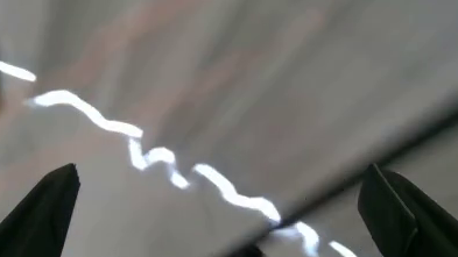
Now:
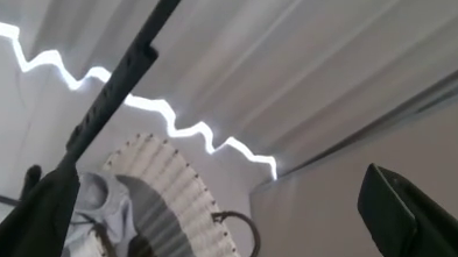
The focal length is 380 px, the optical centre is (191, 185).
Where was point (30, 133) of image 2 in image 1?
[133, 231]
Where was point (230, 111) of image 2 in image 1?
[336, 216]
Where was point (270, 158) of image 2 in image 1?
out of view
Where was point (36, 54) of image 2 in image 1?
[149, 152]
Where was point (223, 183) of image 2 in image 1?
out of view
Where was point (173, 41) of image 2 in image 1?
[282, 151]
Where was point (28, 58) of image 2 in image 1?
[141, 156]
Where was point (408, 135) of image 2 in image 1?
out of view
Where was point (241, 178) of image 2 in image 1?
out of view
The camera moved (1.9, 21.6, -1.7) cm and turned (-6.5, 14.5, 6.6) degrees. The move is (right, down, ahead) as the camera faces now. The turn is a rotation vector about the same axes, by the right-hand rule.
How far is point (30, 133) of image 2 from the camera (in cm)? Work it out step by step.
In image 1: (133, 231)
Lens distortion: small
With the camera's turn undone = (133, 231) rotated by (6.5, -14.5, -6.6) degrees = (33, 202)
Parallax in y = 202 - 133 = 69 px
Pixels from centre = 202 - 185 = 17 px
Depth = (focal length × move down - pixels from centre × move ahead) / parallax = (380 × 21.6 - 17 × (-1.7)) / 69 = (8208 - (-28.9)) / 69 = 8236.9 / 69 = 119.4 cm
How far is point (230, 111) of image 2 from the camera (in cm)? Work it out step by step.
In image 1: (336, 216)
Lens distortion: small
With the camera's turn undone = (336, 216) rotated by (6.5, -14.5, -6.6) degrees = (234, 162)
Parallax in y = 162 - 111 = 51 px
Pixels from centre = 162 - 185 = -23 px
Depth = (focal length × move down - pixels from centre × move ahead) / parallax = (380 × 21.6 - (-23) × (-1.7)) / 51 = (8208 - 39.1) / 51 = 8168.9 / 51 = 160.2 cm
